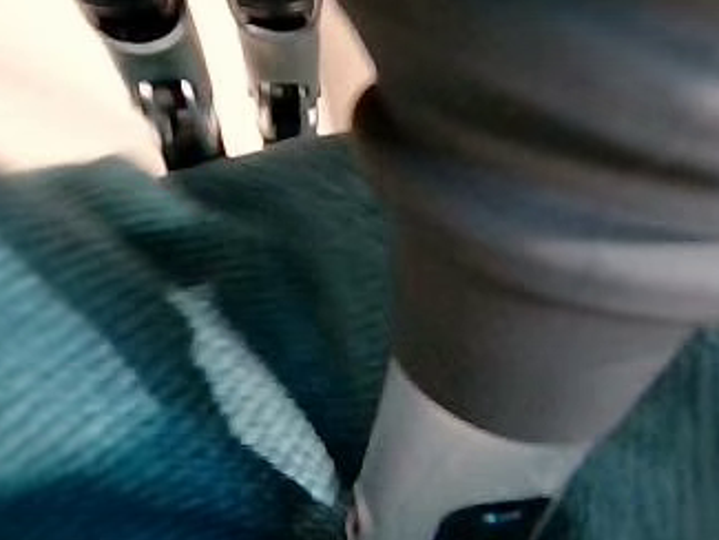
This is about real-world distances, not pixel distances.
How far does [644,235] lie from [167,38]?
0.309 feet

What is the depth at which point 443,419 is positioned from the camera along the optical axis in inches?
3.03

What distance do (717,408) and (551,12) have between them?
6.0 cm

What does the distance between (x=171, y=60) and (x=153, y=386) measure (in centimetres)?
6.0

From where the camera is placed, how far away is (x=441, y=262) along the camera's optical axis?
0.067 m

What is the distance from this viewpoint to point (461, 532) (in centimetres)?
8.7

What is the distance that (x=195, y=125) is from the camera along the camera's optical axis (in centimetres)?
14.5

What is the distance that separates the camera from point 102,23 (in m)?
0.119

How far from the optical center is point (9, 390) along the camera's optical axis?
0.108 m

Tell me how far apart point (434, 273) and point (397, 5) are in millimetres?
25

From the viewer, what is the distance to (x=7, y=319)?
0.112 m

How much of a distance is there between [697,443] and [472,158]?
5.5 cm

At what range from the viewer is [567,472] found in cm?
8.1

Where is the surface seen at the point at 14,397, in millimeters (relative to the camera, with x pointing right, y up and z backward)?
(-55, -20, -108)

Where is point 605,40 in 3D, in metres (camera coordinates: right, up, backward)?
(0.019, 0.017, -0.052)

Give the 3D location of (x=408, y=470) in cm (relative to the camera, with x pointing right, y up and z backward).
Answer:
(0.6, -2.6, -8.4)

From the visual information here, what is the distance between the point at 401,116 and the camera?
0.062m
